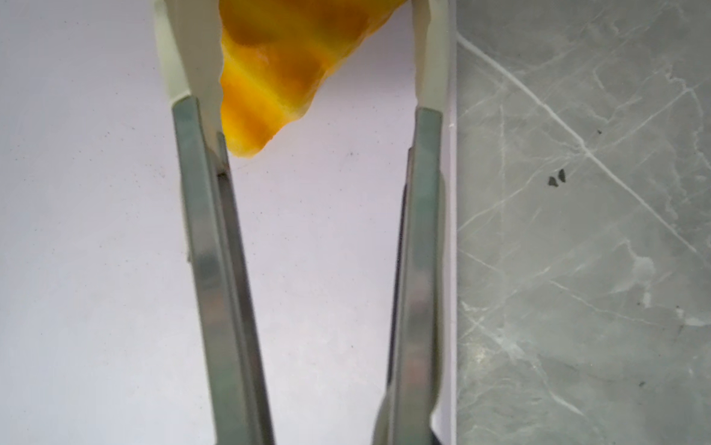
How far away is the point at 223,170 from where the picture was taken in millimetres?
83

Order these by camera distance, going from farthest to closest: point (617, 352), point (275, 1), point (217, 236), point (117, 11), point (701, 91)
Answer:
point (617, 352) → point (701, 91) → point (117, 11) → point (275, 1) → point (217, 236)

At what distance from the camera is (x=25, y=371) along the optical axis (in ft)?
0.668

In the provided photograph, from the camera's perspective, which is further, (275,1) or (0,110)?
(0,110)

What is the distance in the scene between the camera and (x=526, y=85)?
0.190 m

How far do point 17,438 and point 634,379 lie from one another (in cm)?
33.6

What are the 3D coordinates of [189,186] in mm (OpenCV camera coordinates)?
(-33, -7, 79)

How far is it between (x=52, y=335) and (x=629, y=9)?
31.1 centimetres

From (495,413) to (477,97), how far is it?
15.7cm

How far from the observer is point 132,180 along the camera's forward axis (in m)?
0.183

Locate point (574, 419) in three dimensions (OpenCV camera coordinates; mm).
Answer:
(118, 100, 233)

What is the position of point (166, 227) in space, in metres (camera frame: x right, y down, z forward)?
(-0.091, 0.002, 0.190)

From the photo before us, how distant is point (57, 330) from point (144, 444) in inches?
2.97

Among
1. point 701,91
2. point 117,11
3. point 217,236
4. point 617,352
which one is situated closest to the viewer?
point 217,236

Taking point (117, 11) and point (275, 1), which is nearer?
point (275, 1)

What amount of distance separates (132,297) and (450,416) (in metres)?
0.171

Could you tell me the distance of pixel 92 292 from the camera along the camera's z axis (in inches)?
7.69

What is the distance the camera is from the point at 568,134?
0.196 meters

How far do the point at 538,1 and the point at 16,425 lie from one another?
0.331m

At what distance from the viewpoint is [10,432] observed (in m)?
0.212

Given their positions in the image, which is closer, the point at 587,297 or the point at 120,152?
the point at 120,152

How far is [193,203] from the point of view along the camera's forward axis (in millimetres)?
78

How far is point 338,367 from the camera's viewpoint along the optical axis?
8.43 inches
